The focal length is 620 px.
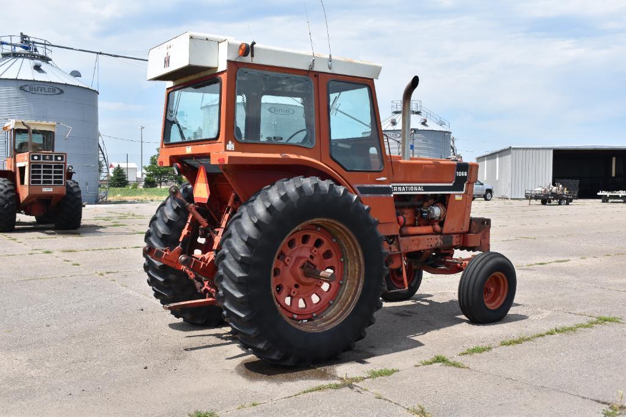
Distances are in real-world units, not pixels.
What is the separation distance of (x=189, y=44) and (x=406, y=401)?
3.26 metres

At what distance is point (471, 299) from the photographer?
6.31 metres

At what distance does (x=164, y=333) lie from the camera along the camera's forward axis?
241 inches

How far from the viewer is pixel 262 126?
5.25 m

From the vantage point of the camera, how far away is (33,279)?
903 cm

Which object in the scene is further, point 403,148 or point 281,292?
point 403,148

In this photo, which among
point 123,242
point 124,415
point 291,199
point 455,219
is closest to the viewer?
point 124,415

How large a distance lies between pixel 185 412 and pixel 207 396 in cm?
31

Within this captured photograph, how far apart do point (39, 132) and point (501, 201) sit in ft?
104

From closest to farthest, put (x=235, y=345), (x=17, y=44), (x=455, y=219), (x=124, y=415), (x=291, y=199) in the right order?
1. (x=124, y=415)
2. (x=291, y=199)
3. (x=235, y=345)
4. (x=455, y=219)
5. (x=17, y=44)

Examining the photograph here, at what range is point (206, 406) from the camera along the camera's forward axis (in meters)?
4.17

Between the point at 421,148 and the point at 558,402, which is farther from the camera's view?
the point at 421,148

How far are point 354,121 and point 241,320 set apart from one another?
7.37 ft

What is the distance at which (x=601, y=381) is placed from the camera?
4.69 m

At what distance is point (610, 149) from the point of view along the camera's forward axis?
48.1 metres

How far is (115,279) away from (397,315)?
4.49 metres

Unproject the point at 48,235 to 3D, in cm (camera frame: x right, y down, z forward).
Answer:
(-677, 69, 1584)

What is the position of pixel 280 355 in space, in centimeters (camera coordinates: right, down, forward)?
(-26, 114, 481)

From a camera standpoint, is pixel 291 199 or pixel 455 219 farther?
pixel 455 219

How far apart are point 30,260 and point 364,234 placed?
8.05 meters

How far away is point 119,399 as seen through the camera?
430 centimetres

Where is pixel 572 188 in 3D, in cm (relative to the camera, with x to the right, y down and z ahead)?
(1688, -127, 4025)

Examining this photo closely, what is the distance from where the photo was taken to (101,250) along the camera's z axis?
1286cm
